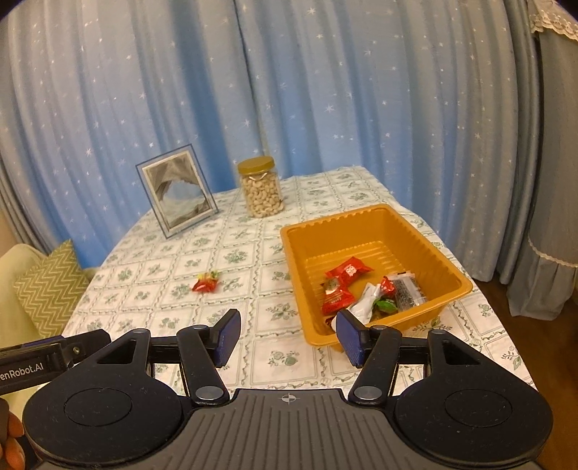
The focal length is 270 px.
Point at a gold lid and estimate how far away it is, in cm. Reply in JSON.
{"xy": [253, 165], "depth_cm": 63.8}
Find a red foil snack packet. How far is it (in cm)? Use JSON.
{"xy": [348, 271], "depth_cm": 41.5}
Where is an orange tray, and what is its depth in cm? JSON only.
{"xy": [374, 234], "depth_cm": 50.0}
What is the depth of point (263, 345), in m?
0.36
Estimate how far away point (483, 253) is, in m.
1.17
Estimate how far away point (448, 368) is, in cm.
6.1
